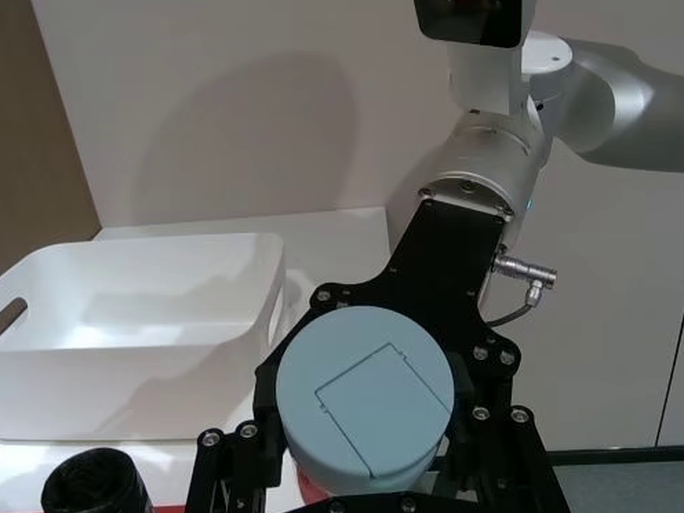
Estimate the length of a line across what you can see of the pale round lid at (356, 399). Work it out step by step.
True span ≈ 5.0 cm
Opposite edges: (277, 399), (453, 399)
Span in pixels = 453 - 277 = 176 px
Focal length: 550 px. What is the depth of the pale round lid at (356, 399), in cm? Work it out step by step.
Depth = focal length * true span / span in pixels = 550 * 5.0 / 176 = 15.6 cm
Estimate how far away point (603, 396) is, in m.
1.10
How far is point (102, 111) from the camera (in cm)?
85.2
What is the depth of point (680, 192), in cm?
91.4
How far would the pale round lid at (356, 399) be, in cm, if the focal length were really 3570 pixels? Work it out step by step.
Depth = focal length * true span / span in pixels = 3570 * 5.0 / 176 = 101.4 cm
